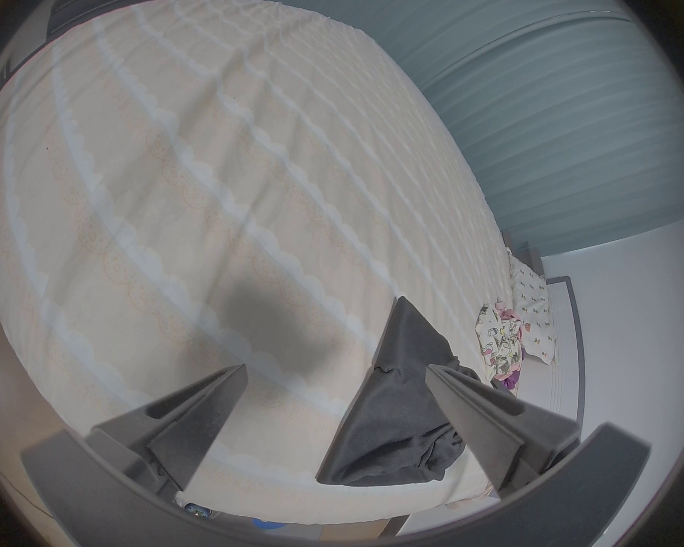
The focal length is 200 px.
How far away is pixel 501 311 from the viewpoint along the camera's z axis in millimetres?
603

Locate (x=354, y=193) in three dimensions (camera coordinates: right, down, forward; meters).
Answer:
(0.016, -0.098, 0.230)

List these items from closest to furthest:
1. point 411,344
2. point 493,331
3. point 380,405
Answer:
point 380,405 → point 411,344 → point 493,331

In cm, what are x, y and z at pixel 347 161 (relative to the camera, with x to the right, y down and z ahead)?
(0.8, -14.6, 23.5)

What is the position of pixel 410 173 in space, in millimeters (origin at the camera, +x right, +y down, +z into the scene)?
(134, -195, 346)

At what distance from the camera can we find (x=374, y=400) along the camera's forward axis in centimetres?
17.6

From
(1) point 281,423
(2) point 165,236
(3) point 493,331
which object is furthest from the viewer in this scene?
(3) point 493,331

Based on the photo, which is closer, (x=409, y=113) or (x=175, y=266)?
(x=175, y=266)

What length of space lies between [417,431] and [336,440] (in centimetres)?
13.4

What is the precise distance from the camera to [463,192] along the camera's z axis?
24.18 inches

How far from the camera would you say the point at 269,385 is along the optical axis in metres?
0.131

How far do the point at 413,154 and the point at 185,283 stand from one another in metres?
0.471

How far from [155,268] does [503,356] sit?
2.447ft

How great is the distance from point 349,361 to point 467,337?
1.132 ft

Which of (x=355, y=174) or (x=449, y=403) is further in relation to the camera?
(x=355, y=174)

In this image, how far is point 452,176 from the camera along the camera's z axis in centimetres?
56.9

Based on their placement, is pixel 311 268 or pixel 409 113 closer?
pixel 311 268

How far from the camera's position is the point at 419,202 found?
0.340 m

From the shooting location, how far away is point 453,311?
0.350 meters

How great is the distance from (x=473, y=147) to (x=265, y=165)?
5.083 ft

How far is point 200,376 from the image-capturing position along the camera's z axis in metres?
0.103

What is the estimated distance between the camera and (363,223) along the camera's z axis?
0.751 feet

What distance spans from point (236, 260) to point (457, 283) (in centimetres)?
41.3
